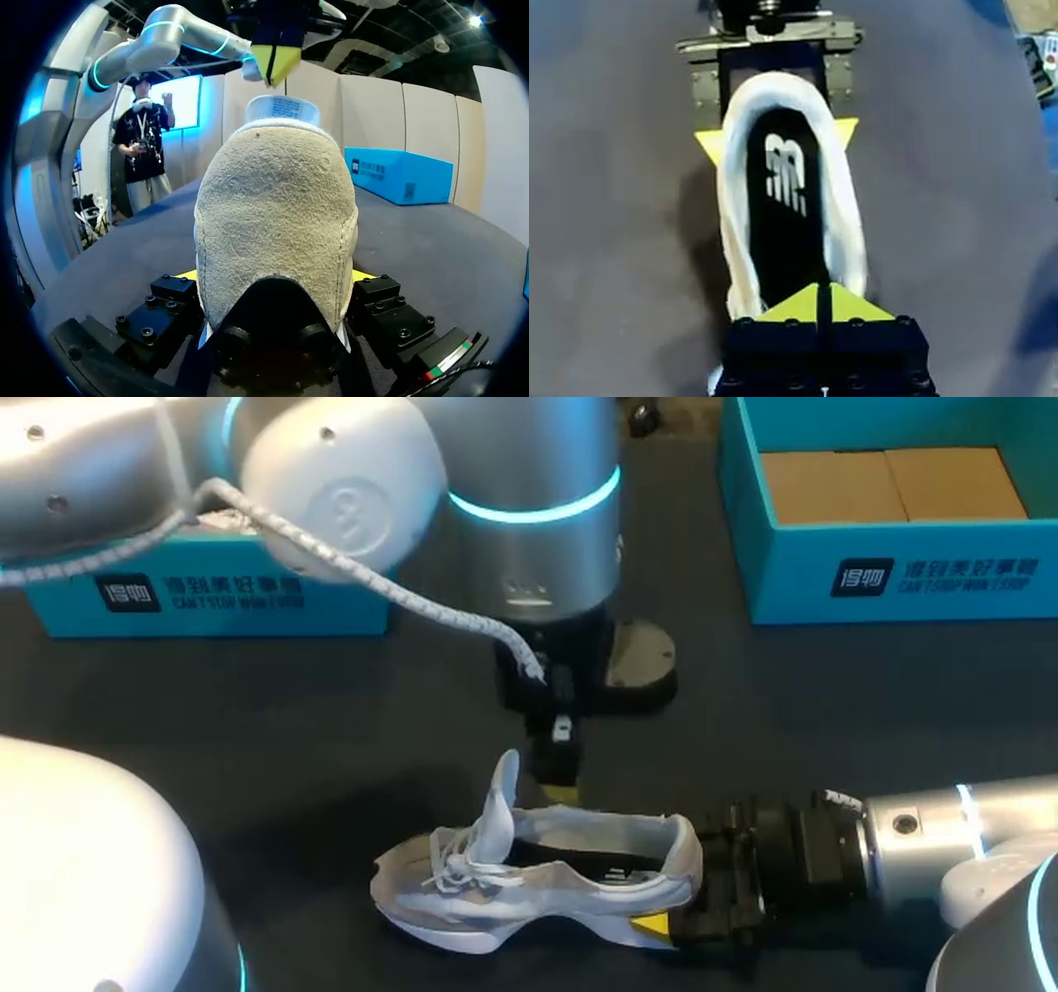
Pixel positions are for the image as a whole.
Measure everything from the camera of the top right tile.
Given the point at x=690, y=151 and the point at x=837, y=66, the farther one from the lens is the point at x=690, y=151.
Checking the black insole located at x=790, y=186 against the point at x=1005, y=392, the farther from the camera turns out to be the point at x=1005, y=392.
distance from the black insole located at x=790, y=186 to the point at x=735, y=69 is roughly 5 inches
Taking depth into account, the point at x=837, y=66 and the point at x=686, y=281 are 9 inches apart.
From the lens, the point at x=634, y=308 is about 11 inches away.
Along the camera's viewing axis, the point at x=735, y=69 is 11 inches out.
